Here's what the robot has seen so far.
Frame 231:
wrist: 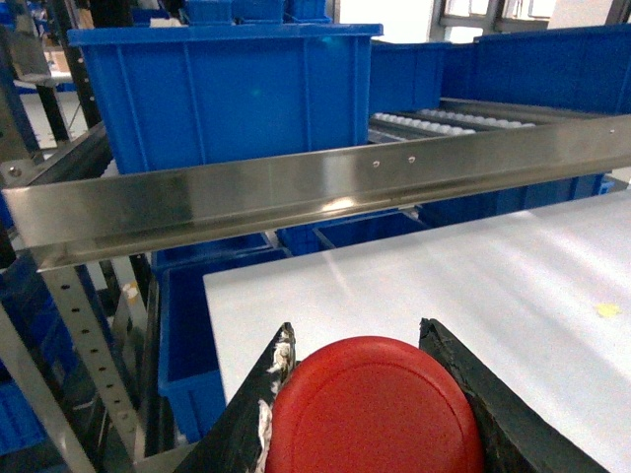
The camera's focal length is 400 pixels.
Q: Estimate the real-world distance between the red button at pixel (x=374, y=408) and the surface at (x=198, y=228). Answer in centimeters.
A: 46.5cm
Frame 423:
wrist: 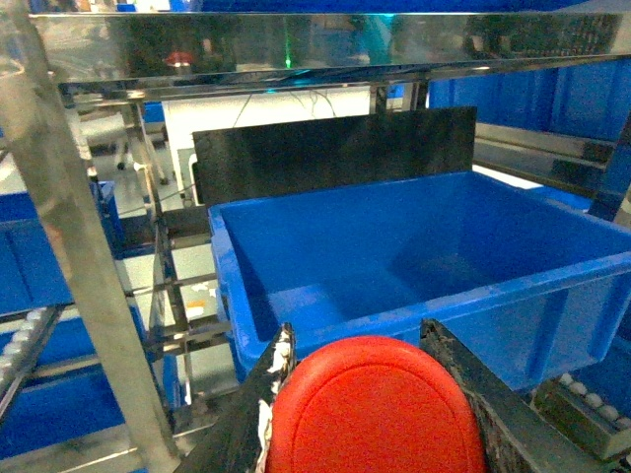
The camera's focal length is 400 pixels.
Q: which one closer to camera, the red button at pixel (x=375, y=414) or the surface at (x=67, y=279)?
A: the red button at pixel (x=375, y=414)
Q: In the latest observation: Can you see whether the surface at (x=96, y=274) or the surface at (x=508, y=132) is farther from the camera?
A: the surface at (x=508, y=132)
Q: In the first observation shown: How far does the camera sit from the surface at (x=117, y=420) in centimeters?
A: 80.8cm
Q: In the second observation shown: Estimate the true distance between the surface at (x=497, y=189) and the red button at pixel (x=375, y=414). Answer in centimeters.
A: 65.2cm
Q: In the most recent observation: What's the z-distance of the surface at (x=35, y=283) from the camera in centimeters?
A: 70.0cm
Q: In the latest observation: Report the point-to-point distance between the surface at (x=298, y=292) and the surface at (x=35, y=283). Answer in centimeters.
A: 46.8cm
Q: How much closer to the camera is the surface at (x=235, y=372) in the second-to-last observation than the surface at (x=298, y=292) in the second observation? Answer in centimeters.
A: 22.0cm
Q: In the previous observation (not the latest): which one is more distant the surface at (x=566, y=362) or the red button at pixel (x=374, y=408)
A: the surface at (x=566, y=362)
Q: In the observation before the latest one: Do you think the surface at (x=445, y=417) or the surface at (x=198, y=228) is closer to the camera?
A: the surface at (x=445, y=417)
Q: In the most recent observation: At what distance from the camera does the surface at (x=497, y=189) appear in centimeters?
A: 65.0cm
